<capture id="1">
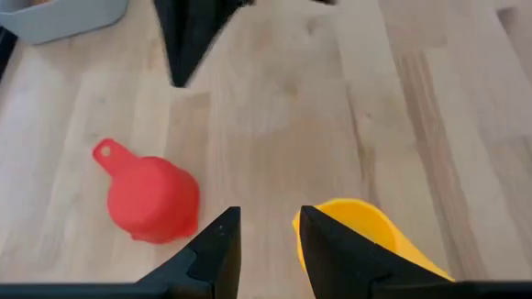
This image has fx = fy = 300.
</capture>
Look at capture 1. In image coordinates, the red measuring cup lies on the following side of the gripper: left.
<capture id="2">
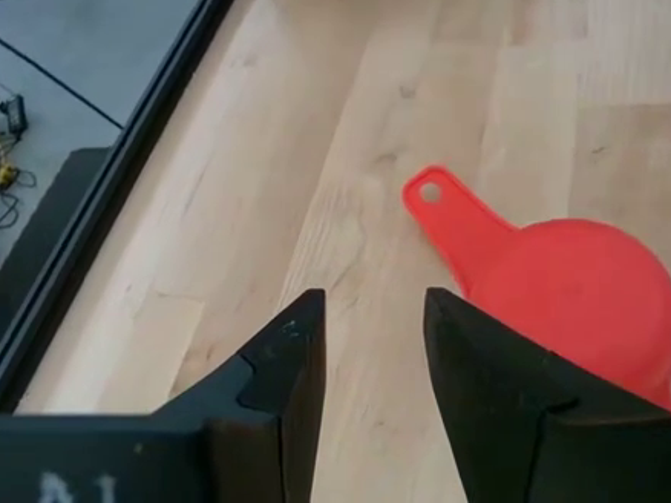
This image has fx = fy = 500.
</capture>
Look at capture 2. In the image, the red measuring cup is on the right.
